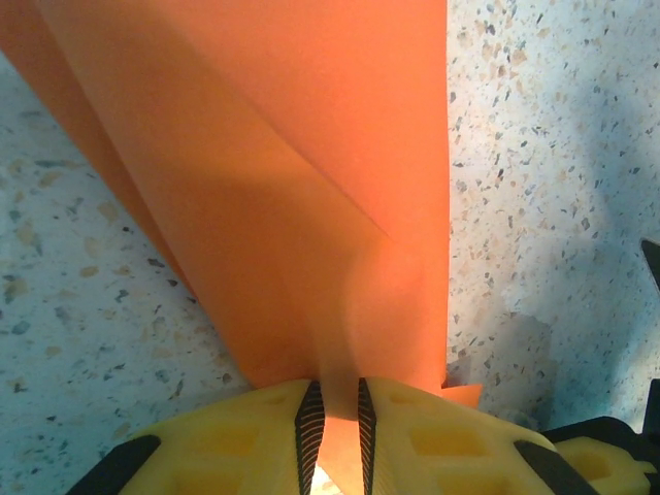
Can you confirm the orange paper at pixel (x=269, y=134) lies to the right of the end effector? (yes/no)
=> no
How much further along its pointing direction must the tool tip go to reach the level of the orange paper at pixel (x=269, y=134)? Tell me briefly.
=> About 0.7 cm, forward only.
From the wrist camera's point of view, how high or low is the orange paper at pixel (x=269, y=134) relative to the gripper's aim? Answer in a sentence.
=> I'd say 5.8 cm up.
